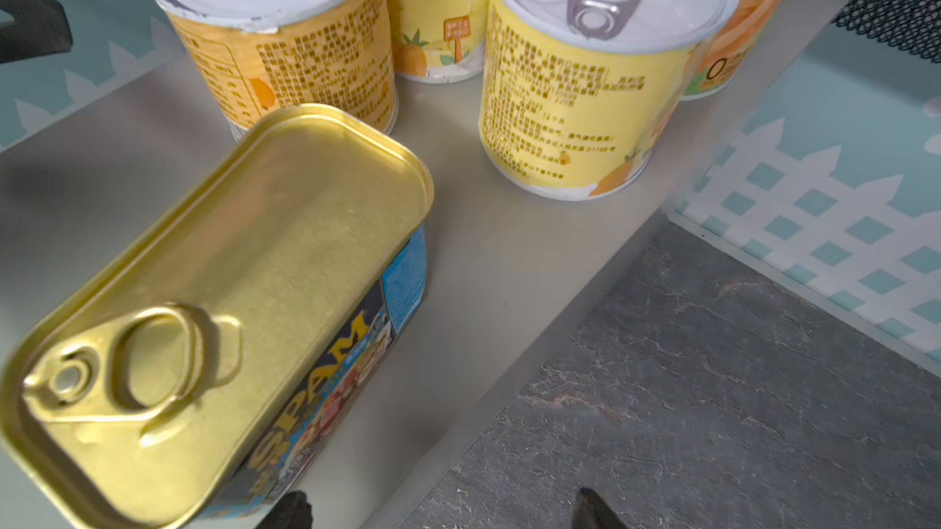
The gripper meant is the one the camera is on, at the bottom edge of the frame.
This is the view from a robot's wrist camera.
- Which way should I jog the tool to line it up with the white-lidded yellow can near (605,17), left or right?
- right
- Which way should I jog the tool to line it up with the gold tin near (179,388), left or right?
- left
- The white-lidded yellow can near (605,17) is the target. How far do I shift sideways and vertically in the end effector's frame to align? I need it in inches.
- right 1.9 in and up 4.0 in
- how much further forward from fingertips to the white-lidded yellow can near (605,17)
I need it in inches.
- approx. 2.9 in
